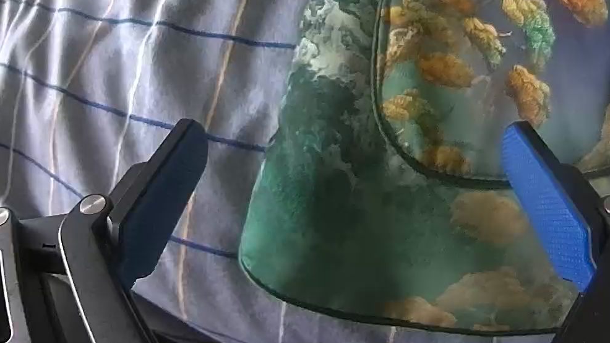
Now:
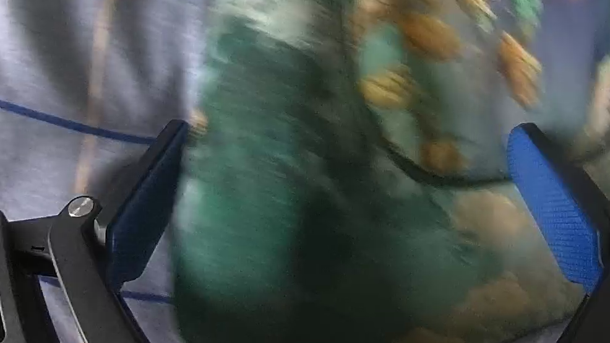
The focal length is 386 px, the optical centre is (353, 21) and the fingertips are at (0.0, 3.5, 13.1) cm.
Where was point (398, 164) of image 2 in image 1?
[408, 162]
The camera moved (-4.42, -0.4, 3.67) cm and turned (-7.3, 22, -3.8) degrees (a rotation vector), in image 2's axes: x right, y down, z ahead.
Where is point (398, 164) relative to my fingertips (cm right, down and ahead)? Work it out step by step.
Same point in image 1: (408, 162)
Lens distortion: small
Without the rotation = (408, 162) rotated by (7.3, -22, 3.8) degrees = (250, 109)
Shift in x = 250 − 398 = -148 px
Pixels from centre = 250 − 353 = -103 px
Depth = (focal length × move right − pixels from centre × move ahead) / shift = (386 × (-4.42) − (-103) × 3.67) / (-148) = (-1706.12 − (-378.01)) / (-148) = -1328.11 / (-148) = 9.0 cm
Right of the camera ≈ 1.1 cm
Down from the camera ≈ 3.5 cm
Offset = (right, down, depth) − fingertips = (1.1, 3.5, 9.0) − (0.0, 3.5, 13.1) = (1.1, 0.0, -4.1) cm
Between the fingers? maybe
